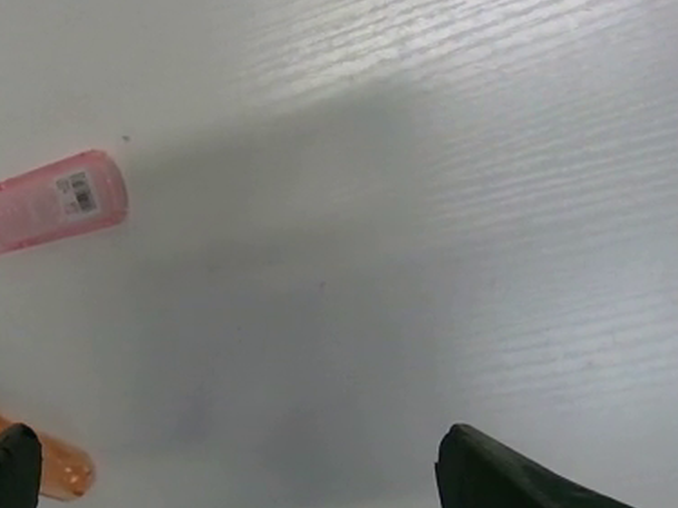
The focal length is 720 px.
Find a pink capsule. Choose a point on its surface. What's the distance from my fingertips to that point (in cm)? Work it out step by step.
Where the fingertips would meet: at (236, 440), depth: about 14.9 cm
Pink capsule: at (69, 196), depth: about 24.0 cm
Forward = object depth - fingertip depth = 24.0 - 14.9 = 9.1 cm
Right of the fingertips: about -5.7 cm
Down from the fingertips: about -6.7 cm
Straight-line distance = sqrt(forward^2 + right^2 + down^2) = sqrt(9.1^2 + (-5.7)^2 + (-6.7)^2) = 12.7 cm
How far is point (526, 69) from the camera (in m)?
0.217
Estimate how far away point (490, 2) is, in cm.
21.3
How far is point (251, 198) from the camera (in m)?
0.243
